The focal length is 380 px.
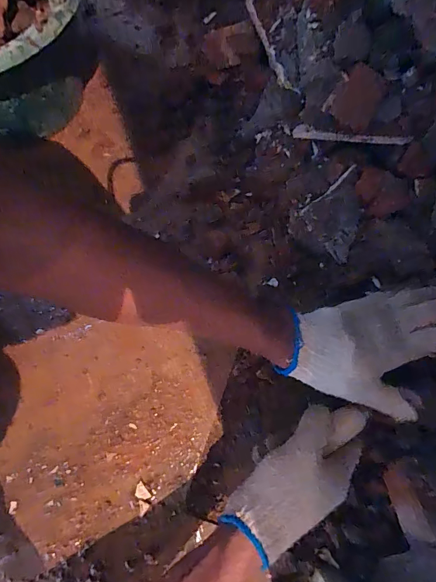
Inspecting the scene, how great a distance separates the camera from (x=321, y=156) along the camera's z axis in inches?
16.60

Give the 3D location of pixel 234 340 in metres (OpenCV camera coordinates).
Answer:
(0.020, 0.065, 0.463)

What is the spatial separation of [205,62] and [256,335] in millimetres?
364

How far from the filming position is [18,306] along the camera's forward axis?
461mm

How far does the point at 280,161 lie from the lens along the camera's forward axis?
1.436ft

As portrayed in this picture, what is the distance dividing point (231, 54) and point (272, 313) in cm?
32.5

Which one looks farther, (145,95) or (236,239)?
(145,95)

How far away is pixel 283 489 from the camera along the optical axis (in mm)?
306

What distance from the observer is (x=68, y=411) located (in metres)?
0.436

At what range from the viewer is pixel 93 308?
275 mm

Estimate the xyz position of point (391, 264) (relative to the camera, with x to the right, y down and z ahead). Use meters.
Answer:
(0.199, -0.028, 0.437)

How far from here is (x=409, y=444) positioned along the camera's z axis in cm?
41.1

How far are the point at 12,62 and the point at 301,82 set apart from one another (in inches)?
10.58

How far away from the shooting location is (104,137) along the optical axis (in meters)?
0.518

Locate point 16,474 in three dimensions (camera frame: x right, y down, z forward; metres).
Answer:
(-0.231, 0.212, 0.413)

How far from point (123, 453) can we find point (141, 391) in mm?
73

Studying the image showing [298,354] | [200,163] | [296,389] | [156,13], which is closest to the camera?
[298,354]

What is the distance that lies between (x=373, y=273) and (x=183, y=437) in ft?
0.972

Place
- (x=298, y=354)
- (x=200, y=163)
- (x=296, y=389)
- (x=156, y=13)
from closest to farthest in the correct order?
1. (x=298, y=354)
2. (x=296, y=389)
3. (x=200, y=163)
4. (x=156, y=13)

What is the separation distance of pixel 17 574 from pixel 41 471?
110 millimetres

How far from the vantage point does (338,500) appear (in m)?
0.335

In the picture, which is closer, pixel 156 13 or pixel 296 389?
pixel 296 389

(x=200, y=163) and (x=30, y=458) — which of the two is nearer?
(x=30, y=458)
